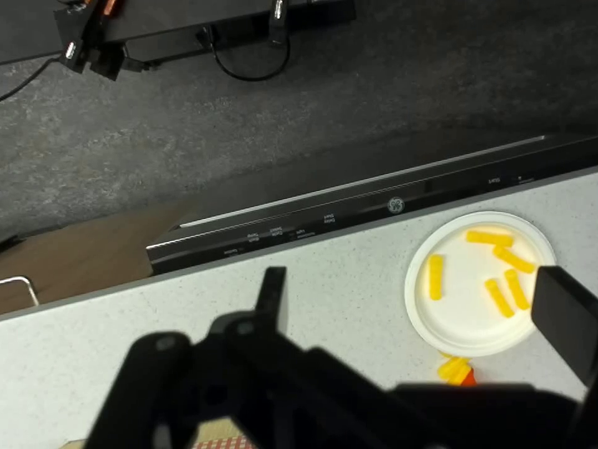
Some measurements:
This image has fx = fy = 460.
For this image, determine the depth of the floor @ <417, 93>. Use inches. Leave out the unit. 54.0
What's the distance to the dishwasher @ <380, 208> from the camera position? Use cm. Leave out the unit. 57.9
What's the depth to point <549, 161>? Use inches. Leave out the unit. 22.4
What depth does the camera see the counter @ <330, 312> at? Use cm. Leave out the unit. 54.7
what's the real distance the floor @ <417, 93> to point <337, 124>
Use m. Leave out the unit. 0.256
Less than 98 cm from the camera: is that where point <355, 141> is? no
